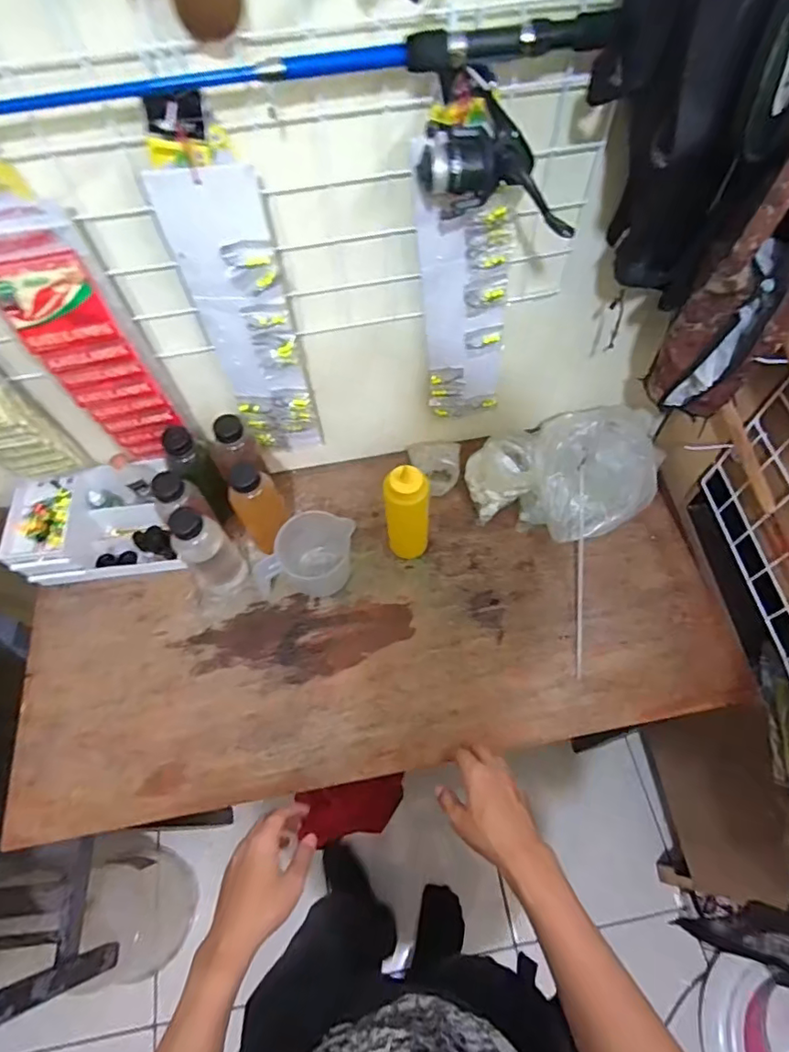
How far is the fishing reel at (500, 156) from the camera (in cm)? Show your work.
Edge pixels: (469, 65), (560, 237)
True span ~ 17.0 cm
Span in the image = sqrt((560 - 469)**2 + (237 - 65)**2) = 195 px
Focal length ~ 540 px
Depth = focal length * true span / span in the image = 540 * 17.0 / 195 = 47.1 cm
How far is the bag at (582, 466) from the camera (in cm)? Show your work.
Edge pixels: (531, 475), (658, 475)
True span ~ 19.3 cm
Span in the image = 658 - 531 = 127 px
Depth = focal length * true span / span in the image = 540 * 19.3 / 127 = 82.1 cm
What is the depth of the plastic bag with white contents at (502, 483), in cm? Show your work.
Edge pixels: (488, 439), (488, 521)
True span ~ 13.1 cm
Span in the image = 521 - 439 = 82 px
Depth = focal length * true span / span in the image = 540 * 13.1 / 82 = 86.3 cm
